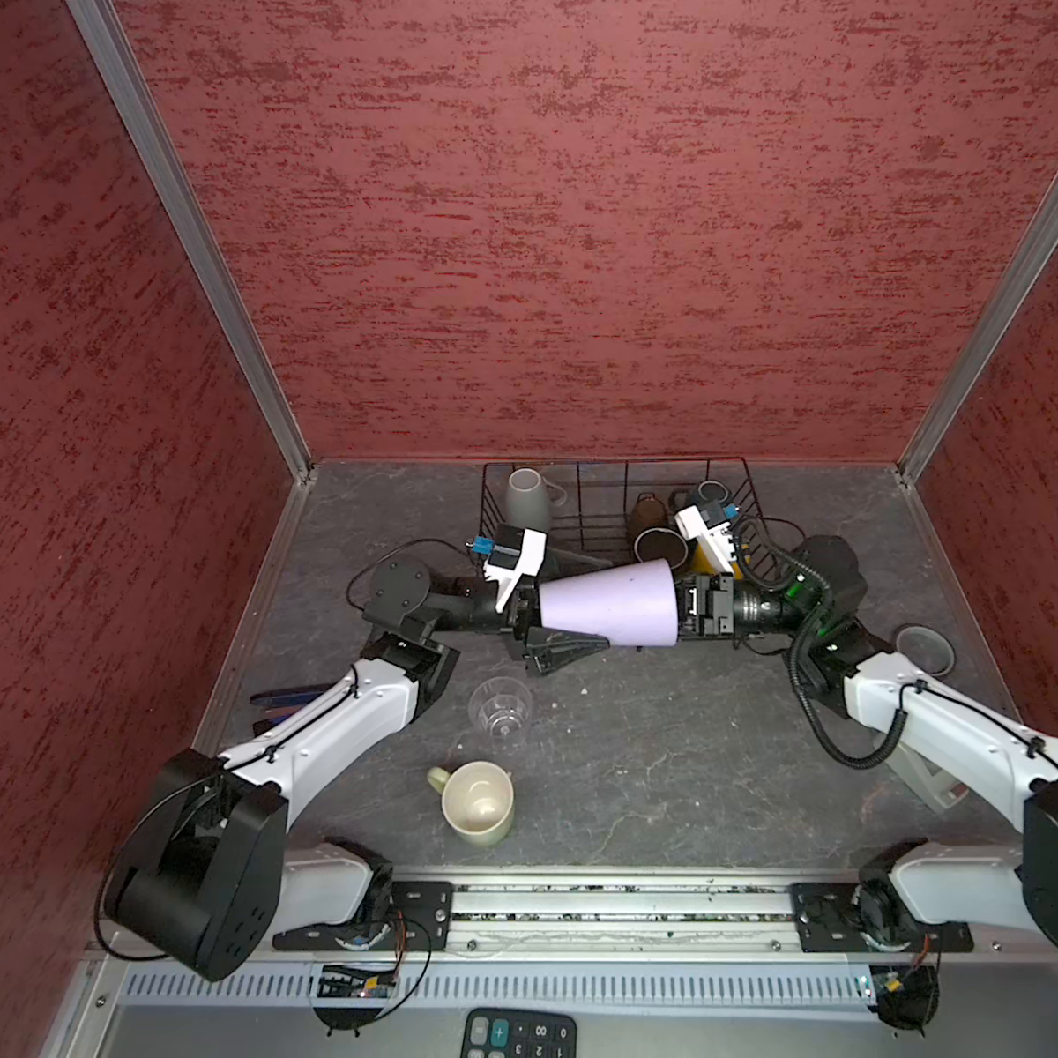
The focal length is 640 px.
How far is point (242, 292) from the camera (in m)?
0.998
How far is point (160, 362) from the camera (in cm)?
85.9
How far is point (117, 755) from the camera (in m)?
0.784
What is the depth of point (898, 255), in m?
0.953
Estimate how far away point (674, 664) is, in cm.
97.3
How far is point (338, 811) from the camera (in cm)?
83.2
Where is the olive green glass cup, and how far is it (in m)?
(648, 510), 1.040 m
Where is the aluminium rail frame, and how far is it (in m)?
(693, 940), 0.741 m
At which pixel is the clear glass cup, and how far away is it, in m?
(503, 702), 0.880 m
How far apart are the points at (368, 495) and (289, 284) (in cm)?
38.2
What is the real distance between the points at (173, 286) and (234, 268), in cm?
10.9
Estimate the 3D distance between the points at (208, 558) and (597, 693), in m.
0.620
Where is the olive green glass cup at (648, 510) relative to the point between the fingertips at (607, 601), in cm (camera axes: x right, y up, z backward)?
8.4, 10.2, -39.6
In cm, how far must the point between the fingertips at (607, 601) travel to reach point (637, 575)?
4.4
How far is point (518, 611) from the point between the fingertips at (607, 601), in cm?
9.1
